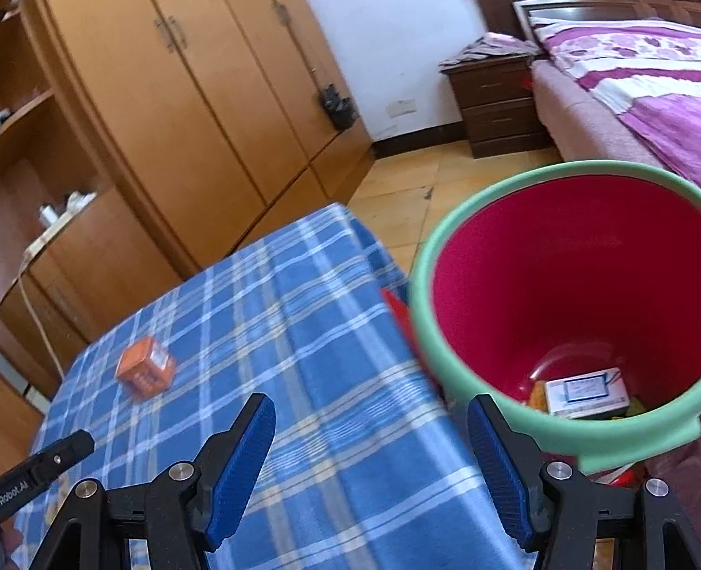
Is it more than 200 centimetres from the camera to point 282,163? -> No
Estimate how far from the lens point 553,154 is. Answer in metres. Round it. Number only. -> 1.48
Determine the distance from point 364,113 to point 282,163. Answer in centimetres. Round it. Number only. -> 99
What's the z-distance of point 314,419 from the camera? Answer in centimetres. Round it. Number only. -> 22
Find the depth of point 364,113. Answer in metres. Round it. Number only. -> 2.09
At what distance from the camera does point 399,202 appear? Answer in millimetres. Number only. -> 1682
